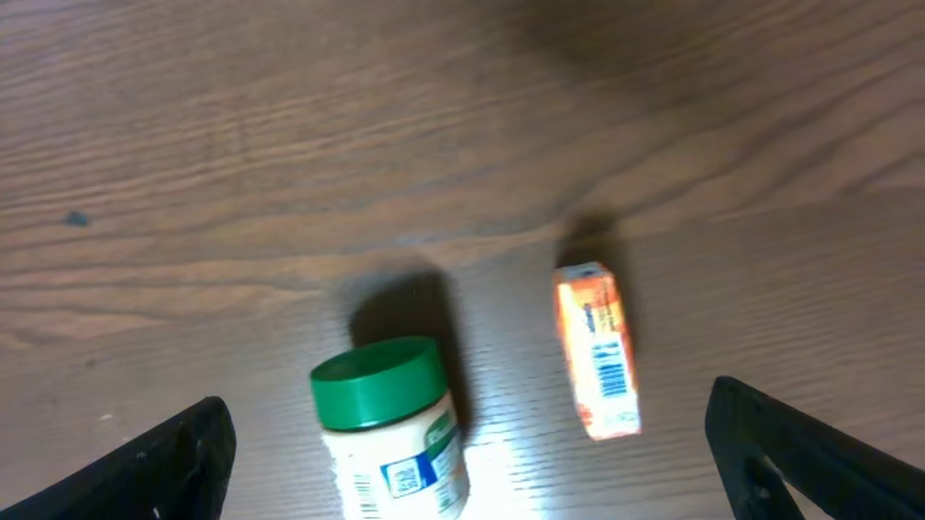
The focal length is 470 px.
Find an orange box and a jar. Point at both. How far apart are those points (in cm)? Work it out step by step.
Orange box: at (588, 308), depth ≈ 20.5 cm
Jar: at (383, 402), depth ≈ 20.8 cm
Difference across the image ≈ 9.9 cm
Depth difference = 20.8 - 20.5 = 0.3 cm
Total distance = sqrt(difference across the image^2 + depth difference^2) = sqrt(9.9^2 + 0.3^2) = 9.9 cm
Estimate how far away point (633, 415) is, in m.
0.21
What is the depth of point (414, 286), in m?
0.27
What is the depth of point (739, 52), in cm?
23.7
